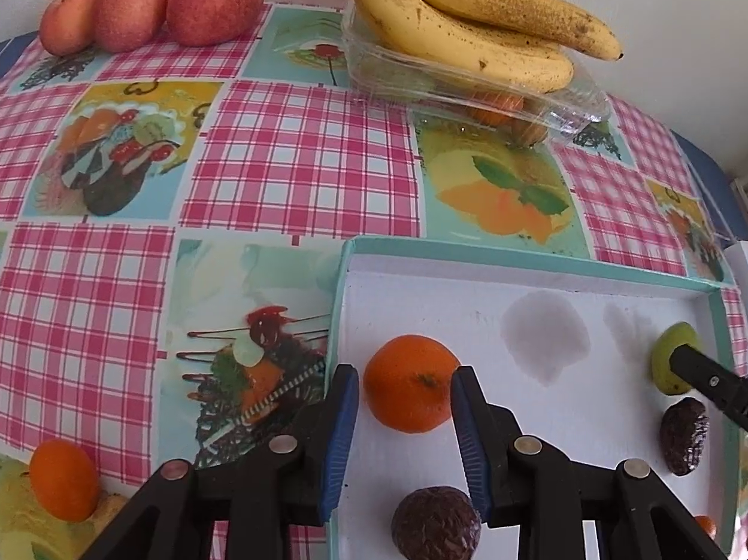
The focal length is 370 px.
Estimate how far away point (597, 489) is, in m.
0.062
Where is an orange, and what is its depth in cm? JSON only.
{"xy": [409, 374], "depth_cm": 12.5}
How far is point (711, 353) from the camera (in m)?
0.213
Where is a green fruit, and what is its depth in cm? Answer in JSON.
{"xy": [681, 333], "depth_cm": 17.9}
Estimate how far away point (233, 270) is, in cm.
15.8
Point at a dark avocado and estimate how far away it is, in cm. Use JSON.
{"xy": [435, 525], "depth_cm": 11.1}
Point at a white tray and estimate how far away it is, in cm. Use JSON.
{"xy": [602, 409], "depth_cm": 17.8}
